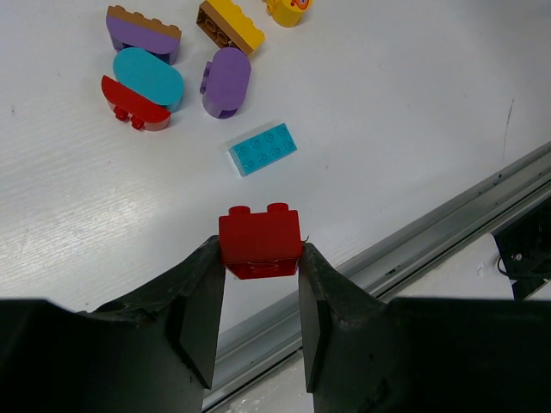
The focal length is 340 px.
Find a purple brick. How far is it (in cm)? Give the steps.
Pixel: (226, 75)
Edge pixels: (217, 117), (233, 48)
Apparent size = √((233 - 217)² + (117 - 48)²) = 71 px
True size ≈ 6.7 cm
Distance from the camera = focal length · true size / apparent size = 340 · 6.7 / 71 = 32.1 cm
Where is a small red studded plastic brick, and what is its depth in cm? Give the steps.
Pixel: (261, 244)
Edge pixels: (221, 244), (300, 238)
Apparent size = √((300 - 221)² + (244 - 238)²) = 79 px
True size ≈ 3.1 cm
Distance from the camera = focal length · true size / apparent size = 340 · 3.1 / 79 = 13.3 cm
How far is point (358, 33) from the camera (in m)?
0.411
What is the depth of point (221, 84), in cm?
32.1
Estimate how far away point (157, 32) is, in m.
0.304
